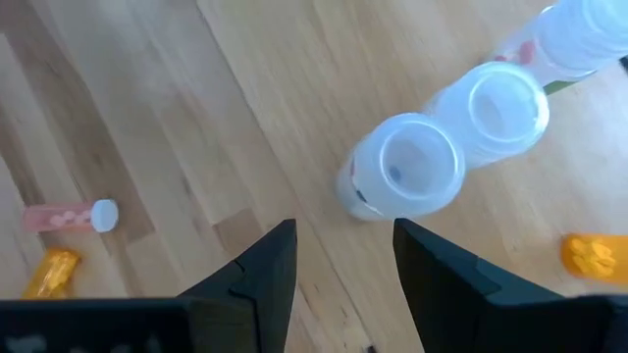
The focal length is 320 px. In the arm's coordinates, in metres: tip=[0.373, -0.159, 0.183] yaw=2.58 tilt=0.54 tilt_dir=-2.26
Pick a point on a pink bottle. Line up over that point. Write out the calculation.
Pink bottle: pixel (90, 216)
Where the gripper would land: (336, 231)
Offset right in the picture ≈ -0.192 m
Offset up in the picture ≈ 0.012 m
Picture right, in the arm's axes = (cos(yaw), sin(yaw)) = (cos(2.58), sin(2.58)) = (-0.846, 0.533)
Picture up, in the arm's axes = (-sin(yaw), cos(yaw)) = (-0.533, -0.846)
Move = offset right * picture right + offset up * picture up = -0.192 * (-0.846, 0.533) + 0.012 * (-0.533, -0.846) = (0.156, -0.112) m
Goal = tip + move = (0.373, -0.159) + (0.156, -0.112) = (0.529, -0.271) m
Length of the move = sqrt(0.156^2 + (-0.112)^2) = 0.192 m
Already lined up (within 0.02 m)? 0.192 >= 0.02, so no
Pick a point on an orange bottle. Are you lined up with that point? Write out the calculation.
Orange bottle: pixel (594, 253)
Where the gripper would land: (336, 231)
Offset right in the picture ≈ 0.120 m
Offset up in the picture ≈ -0.011 m
Picture right, in the arm's axes = (cos(yaw), sin(yaw)) = (cos(2.58), sin(2.58)) = (-0.846, 0.533)
Picture up, in the arm's axes = (-sin(yaw), cos(yaw)) = (-0.533, -0.846)
Move = offset right * picture right + offset up * picture up = 0.120 * (-0.846, 0.533) + (-0.011) * (-0.533, -0.846) = (-0.096, 0.073) m
Goal = tip + move = (0.373, -0.159) + (-0.096, 0.073) = (0.277, -0.086) m
Length of the move = sqrt((-0.096)^2 + 0.073^2) = 0.121 m
Lined up (within 0.02 m)? 0.121 >= 0.02, so no
